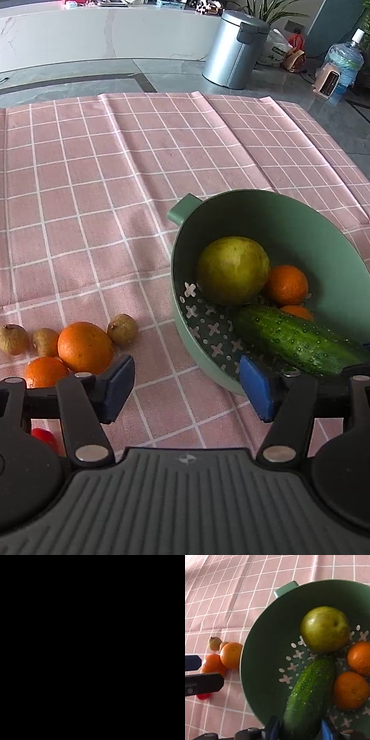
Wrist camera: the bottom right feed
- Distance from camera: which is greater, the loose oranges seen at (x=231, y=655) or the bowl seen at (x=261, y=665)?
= loose oranges
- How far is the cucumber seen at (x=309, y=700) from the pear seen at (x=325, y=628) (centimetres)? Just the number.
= 10.6
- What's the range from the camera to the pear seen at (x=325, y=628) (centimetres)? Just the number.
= 22.2
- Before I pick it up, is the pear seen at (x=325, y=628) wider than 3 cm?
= Yep
